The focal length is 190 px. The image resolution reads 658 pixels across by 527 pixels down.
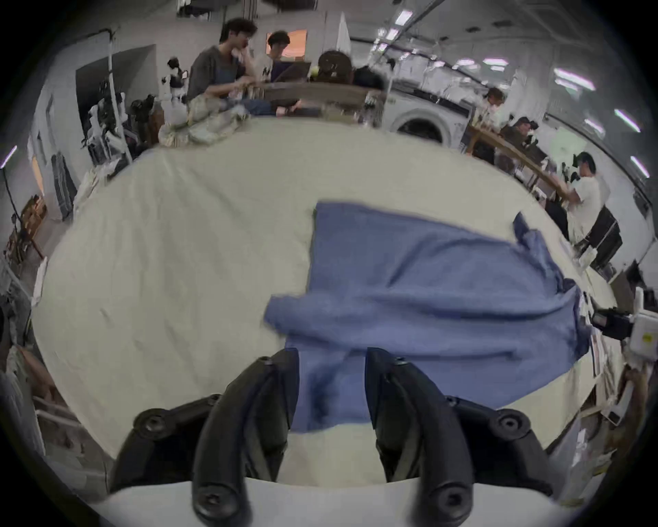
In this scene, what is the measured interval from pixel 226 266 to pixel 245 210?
104 millimetres

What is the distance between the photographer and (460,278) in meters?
0.231

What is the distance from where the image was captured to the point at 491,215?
0.370 m

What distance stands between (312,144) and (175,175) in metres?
0.366

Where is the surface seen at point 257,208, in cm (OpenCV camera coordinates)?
(-11.0, -8.5, 27.8)

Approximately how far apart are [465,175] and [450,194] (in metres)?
0.252

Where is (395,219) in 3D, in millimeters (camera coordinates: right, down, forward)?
(101, -68, 283)

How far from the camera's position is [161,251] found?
21.3cm

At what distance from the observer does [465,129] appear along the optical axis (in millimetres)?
915

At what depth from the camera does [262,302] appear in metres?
0.192

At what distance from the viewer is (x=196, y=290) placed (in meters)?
0.189

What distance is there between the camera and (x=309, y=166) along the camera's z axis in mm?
377

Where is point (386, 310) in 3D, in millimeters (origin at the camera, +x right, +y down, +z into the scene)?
(60, 49, 196)

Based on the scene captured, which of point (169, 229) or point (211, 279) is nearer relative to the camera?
point (211, 279)

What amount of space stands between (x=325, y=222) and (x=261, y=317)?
152 mm

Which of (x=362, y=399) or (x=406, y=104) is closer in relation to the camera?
(x=362, y=399)

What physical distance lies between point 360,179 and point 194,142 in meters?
0.555

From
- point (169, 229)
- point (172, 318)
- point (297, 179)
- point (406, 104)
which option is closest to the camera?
point (172, 318)

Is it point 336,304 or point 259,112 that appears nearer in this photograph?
point 336,304

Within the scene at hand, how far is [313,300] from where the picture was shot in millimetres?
193

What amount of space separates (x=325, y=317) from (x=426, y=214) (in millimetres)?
267

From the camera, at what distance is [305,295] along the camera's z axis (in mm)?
199

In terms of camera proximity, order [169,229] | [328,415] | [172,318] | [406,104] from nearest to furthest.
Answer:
[328,415] < [172,318] < [169,229] < [406,104]
